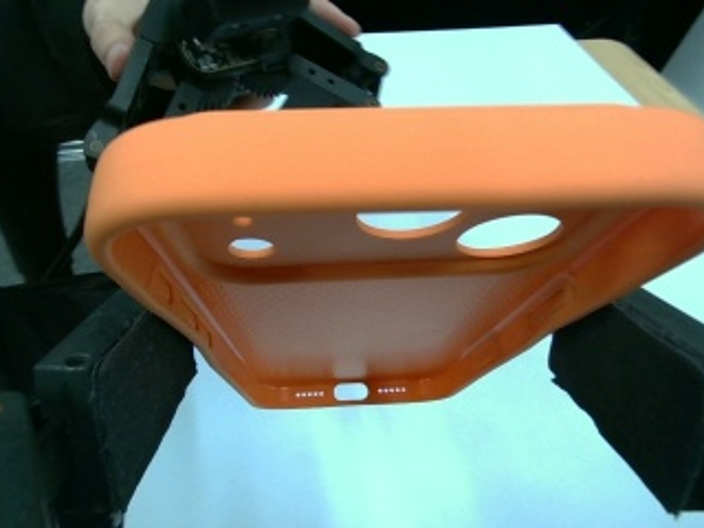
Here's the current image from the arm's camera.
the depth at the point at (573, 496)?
roughly 26.0 cm
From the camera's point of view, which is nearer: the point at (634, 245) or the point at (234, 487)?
the point at (634, 245)
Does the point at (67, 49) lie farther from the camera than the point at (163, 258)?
yes
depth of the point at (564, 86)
roughly 52.9 cm
